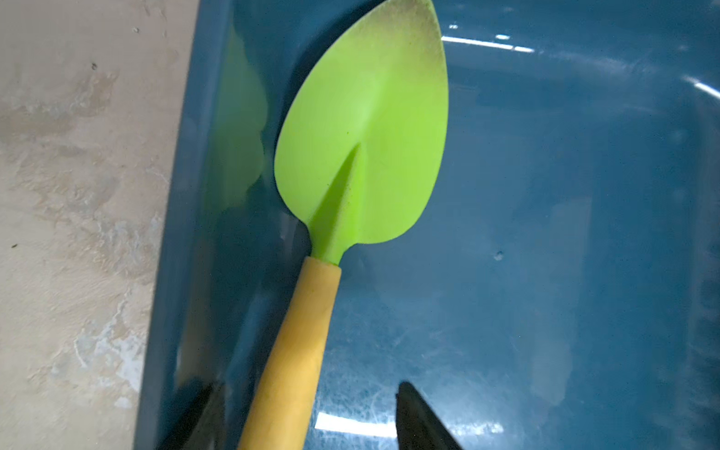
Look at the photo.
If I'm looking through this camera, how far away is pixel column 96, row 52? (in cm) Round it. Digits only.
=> 12
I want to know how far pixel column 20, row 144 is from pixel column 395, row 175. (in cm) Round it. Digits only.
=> 17
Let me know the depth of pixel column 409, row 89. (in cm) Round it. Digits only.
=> 12
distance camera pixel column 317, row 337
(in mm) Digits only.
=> 120
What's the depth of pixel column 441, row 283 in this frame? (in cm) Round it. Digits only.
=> 15
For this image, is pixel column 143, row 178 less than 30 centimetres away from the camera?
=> yep
